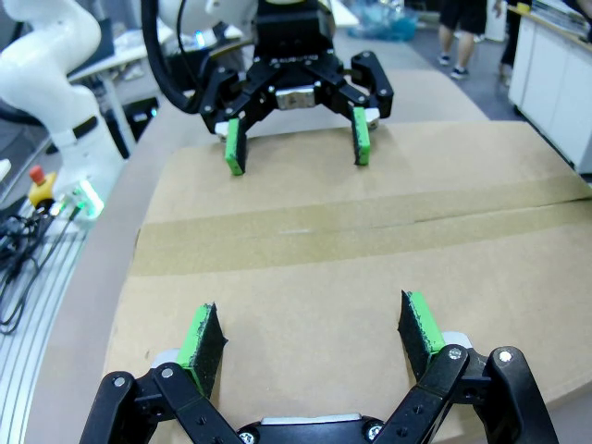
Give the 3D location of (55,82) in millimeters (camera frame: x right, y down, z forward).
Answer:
(-384, -234, 402)

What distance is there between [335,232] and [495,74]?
3560mm

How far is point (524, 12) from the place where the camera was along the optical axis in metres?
1.598

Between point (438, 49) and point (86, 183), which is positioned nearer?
point (86, 183)

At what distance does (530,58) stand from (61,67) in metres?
2.693

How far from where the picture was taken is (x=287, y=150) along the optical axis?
26.2 centimetres

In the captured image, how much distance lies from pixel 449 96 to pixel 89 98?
65.1 centimetres

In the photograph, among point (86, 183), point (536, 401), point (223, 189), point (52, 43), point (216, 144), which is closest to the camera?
point (536, 401)

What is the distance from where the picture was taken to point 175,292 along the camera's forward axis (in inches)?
6.80

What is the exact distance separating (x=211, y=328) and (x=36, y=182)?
30.97 inches

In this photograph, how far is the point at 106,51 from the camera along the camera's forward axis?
53.64 inches

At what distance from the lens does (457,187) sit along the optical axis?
214mm

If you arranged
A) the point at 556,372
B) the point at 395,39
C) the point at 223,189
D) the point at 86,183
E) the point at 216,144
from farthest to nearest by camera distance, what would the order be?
the point at 395,39 > the point at 86,183 > the point at 216,144 > the point at 223,189 > the point at 556,372

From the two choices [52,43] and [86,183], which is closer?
[52,43]

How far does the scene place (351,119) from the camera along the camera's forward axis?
0.838 ft

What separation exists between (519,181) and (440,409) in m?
0.199

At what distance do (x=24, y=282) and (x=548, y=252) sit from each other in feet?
2.525

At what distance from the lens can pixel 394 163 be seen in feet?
0.782

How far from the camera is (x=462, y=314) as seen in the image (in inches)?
5.64

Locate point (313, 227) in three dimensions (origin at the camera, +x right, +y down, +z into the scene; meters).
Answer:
(0.010, -0.002, 0.201)

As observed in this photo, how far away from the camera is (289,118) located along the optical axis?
52.3 centimetres

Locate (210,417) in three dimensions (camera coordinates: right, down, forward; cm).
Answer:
(-2.2, 4.8, 7.6)

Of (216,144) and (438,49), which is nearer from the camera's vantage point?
(216,144)
